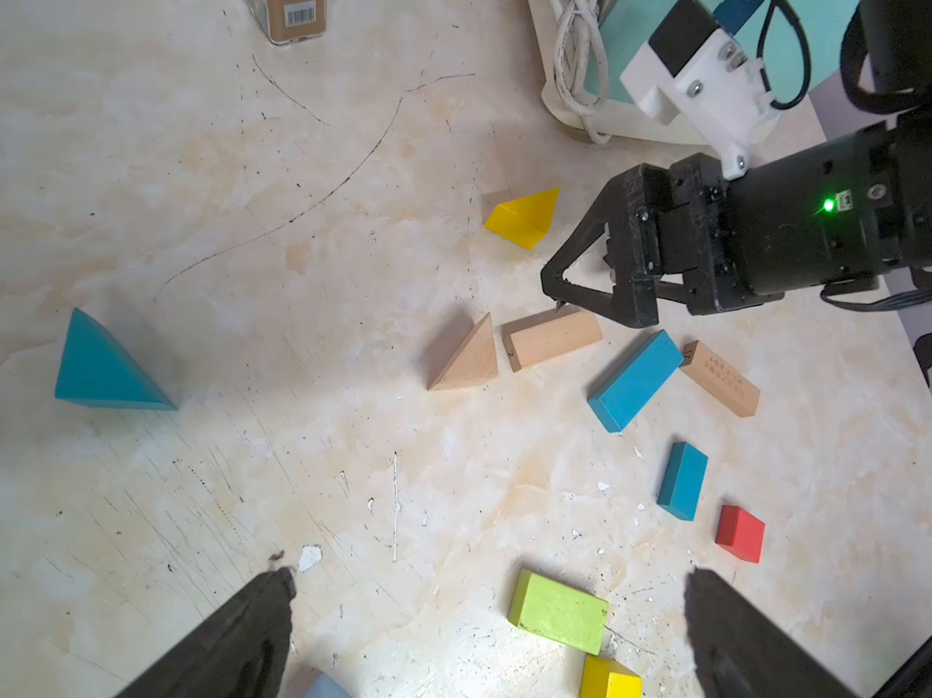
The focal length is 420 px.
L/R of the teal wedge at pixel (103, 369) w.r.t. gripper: left
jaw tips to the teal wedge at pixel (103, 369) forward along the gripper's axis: 10.7 cm
